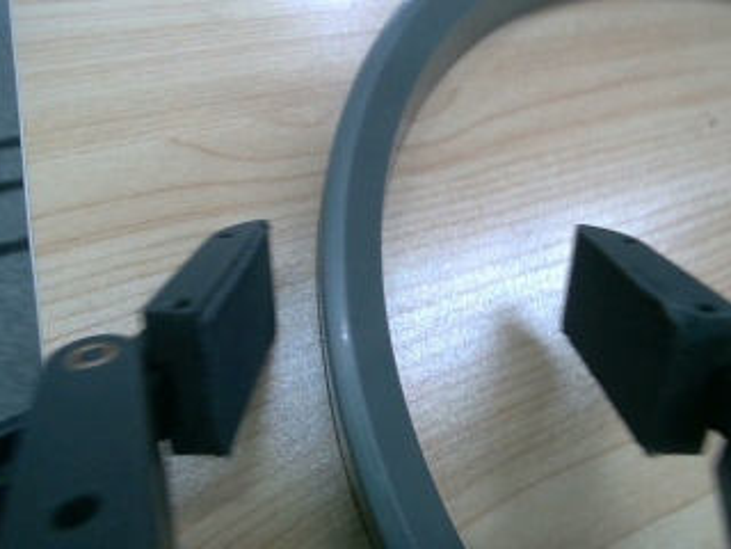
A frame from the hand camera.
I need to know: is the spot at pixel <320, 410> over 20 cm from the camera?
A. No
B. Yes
A
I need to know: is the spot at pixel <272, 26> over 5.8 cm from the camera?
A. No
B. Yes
B
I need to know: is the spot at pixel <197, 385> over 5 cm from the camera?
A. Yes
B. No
A
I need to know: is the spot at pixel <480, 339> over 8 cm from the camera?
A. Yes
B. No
A
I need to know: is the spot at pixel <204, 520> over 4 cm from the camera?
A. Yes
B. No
A
